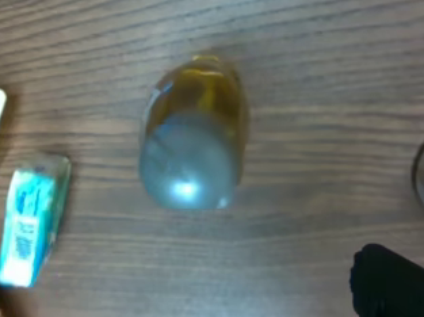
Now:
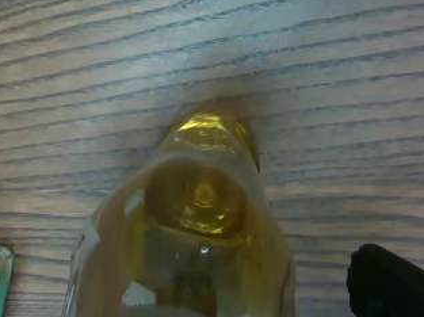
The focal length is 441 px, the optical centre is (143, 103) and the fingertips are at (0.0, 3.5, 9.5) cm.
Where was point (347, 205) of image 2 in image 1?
[301, 119]
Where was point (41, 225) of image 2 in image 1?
[90, 141]
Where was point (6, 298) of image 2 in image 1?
[67, 193]
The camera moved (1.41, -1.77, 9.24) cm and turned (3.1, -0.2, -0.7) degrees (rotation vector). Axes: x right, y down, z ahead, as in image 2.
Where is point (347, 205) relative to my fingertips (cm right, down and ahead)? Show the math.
Same point in image 1: (301, 119)
Lens distortion: small
Without the rotation = (301, 119) rotated by (-3.1, 0.2, 0.7) degrees = (303, 145)
Shift in y = 145 - 205 = -60 px
Pixels from centre = 145 - 103 = 42 px
Depth = (focal length · move down - pixels from centre · move ahead) / shift = (441 · (-1.77) - 42 · 9.24) / (-60) = (-780.57 - 388.08) / (-60) = -1168.65 / (-60) = 19.5 cm
Right of the camera = (x - centre x) · depth / focal length = (347 - 143) · 19.5 / 441 = 9.0 cm
Down from the camera = (y - centre y) · depth / focal length = (205 - 103) · 19.5 / 441 = 4.5 cm
From the fingertips = (right, down, depth) - fingertips = (9.0, 4.5, 19.5) - (0.0, 3.5, 9.5) = (9.0, 1.0, 10.0) cm
Between the fingers? no
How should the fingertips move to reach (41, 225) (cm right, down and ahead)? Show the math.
Same point in image 1: (90, 141)
Lens distortion: small
Without the rotation = (90, 141) rotated by (-3.1, 0.2, 0.7) degrees = (91, 165)
Shift in y = 165 - 225 = -60 px
Pixels from centre = 165 - 103 = 62 px
Depth = (focal length · move down - pixels from centre · move ahead) / shift = (441 · (-1.77) - 62 · 9.24) / (-60) = (-780.57 - 572.88) / (-60) = -1353.45 / (-60) = 22.6 cm
Right of the camera = (x - centre x) · depth / focal length = (41 - 143) · 22.6 / 441 = -5.2 cm
Down from the camera = (y - centre y) · depth / focal length = (225 - 103) · 22.6 / 441 = 6.3 cm
From the fingertips = (right, down, depth) - fingertips = (-5.2, 6.3, 22.6) - (0.0, 3.5, 9.5) = (-5.2, 2.8, 13.1) cm
Between the fingers? no
